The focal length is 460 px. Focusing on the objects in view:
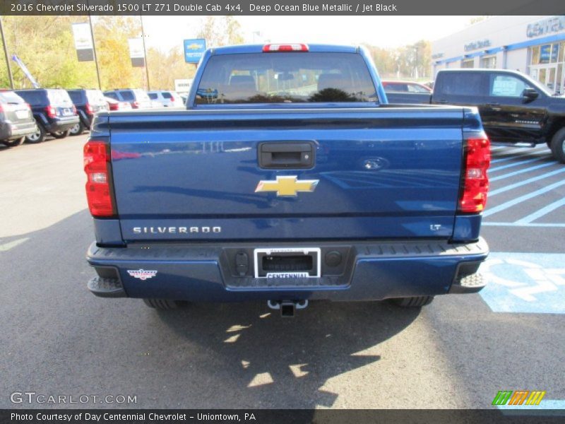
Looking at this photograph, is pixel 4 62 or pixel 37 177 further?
pixel 4 62

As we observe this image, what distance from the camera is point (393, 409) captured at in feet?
8.39

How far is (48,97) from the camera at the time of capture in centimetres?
1670

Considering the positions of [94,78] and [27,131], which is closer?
[27,131]

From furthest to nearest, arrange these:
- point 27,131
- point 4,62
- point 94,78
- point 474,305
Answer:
point 94,78 > point 4,62 > point 27,131 > point 474,305

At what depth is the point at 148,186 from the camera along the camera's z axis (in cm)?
253

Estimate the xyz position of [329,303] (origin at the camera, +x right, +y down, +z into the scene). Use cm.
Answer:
(40, 77, 384)

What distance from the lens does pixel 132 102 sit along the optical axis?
85.5 ft

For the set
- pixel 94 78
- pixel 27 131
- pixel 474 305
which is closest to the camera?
pixel 474 305

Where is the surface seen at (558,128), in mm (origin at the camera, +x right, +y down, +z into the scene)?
(6115, -1835, 10086)

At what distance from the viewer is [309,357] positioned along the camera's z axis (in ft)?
10.1

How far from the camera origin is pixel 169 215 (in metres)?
2.59

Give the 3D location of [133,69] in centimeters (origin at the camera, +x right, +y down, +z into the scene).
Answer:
(-1716, -1635, 5241)

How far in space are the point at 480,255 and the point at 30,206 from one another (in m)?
7.07

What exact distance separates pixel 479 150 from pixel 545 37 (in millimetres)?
31507

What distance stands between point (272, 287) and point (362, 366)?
89 centimetres

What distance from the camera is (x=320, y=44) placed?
4.25 metres

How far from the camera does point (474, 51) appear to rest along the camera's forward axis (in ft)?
134

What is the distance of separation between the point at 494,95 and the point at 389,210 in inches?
373

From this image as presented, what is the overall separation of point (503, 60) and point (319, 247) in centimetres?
3835

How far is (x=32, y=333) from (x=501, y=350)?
11.1 ft

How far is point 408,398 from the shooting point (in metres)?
2.64

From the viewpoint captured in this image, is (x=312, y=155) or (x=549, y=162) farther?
(x=549, y=162)
